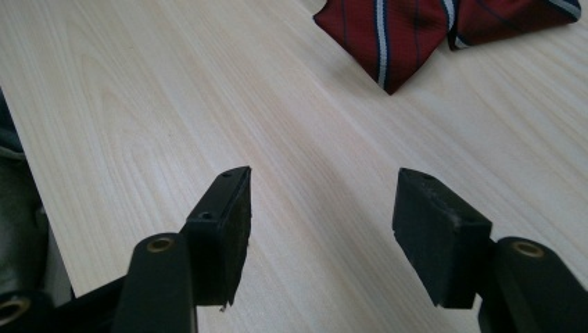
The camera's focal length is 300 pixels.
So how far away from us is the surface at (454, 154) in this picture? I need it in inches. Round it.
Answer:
6 in
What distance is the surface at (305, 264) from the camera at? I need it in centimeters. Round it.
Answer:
16 cm
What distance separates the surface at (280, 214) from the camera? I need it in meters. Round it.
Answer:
0.17 m
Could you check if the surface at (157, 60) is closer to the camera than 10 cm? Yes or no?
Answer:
no
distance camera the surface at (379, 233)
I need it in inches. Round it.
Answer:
6 in
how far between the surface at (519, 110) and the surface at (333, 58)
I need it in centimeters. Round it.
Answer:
11 cm
